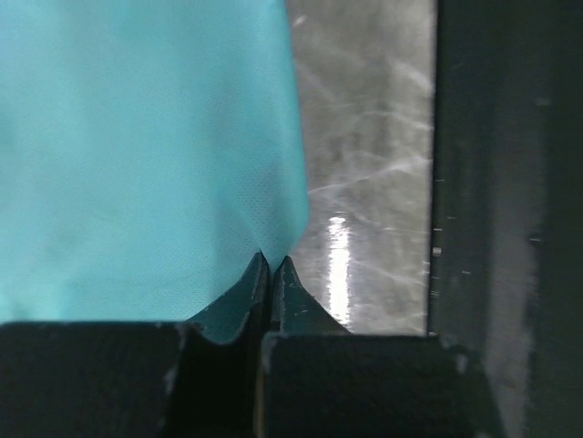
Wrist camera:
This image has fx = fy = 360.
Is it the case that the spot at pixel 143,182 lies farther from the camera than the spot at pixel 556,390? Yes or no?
no
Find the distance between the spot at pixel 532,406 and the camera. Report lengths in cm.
about 22.4 centimeters
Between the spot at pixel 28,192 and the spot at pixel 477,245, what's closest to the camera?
the spot at pixel 28,192
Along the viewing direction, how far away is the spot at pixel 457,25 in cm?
about 19.2 centimeters
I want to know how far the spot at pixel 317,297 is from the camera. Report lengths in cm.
about 20.8 centimeters
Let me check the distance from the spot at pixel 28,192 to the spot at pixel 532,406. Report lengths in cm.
about 31.9 centimeters
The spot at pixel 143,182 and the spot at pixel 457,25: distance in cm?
about 18.9 centimeters
